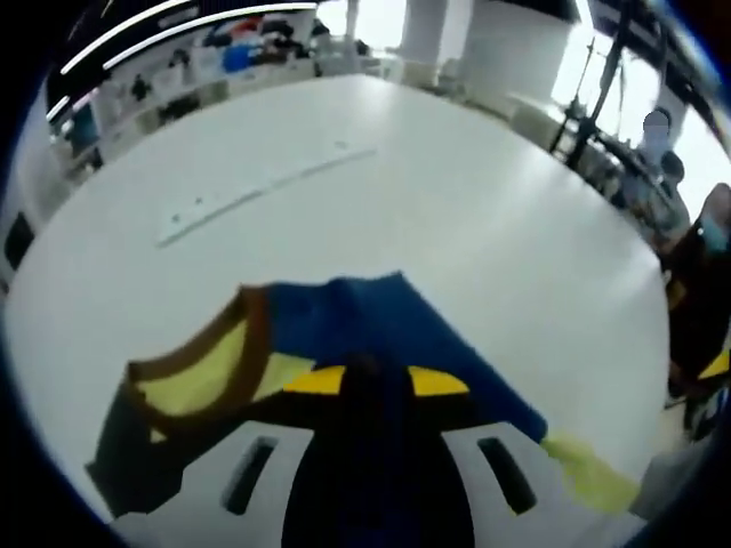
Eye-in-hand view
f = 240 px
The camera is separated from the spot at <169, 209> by 20.7 centimetres.
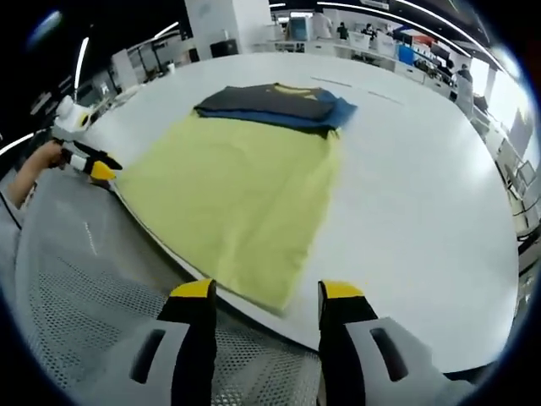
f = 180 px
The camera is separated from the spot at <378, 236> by 15.3 centimetres.
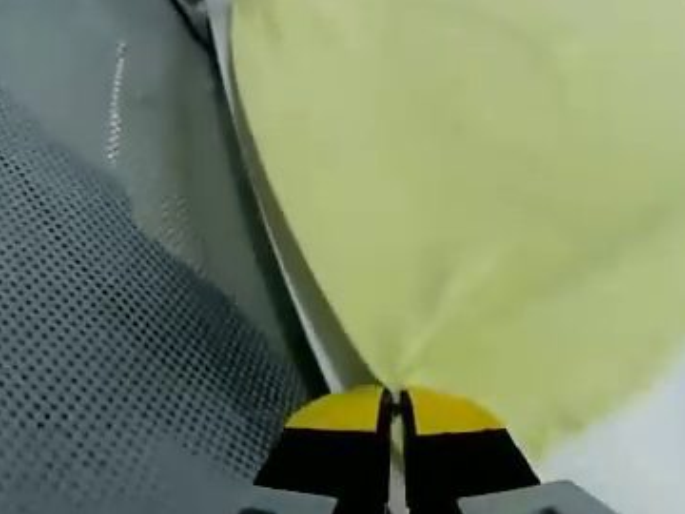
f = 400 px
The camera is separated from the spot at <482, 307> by 13.7 centimetres.
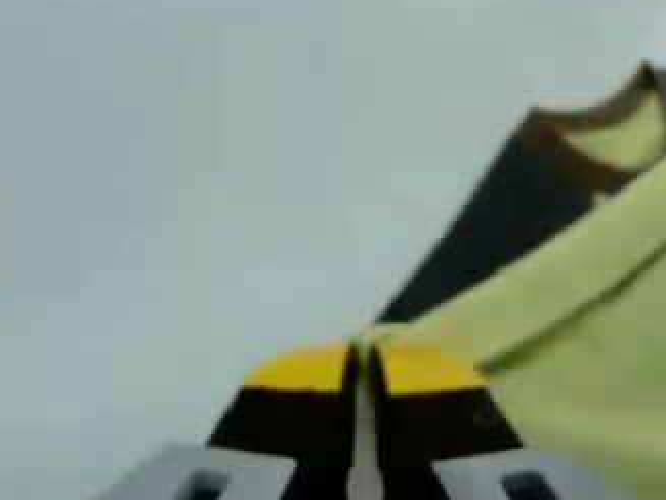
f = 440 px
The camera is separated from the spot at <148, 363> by 14.6 centimetres.
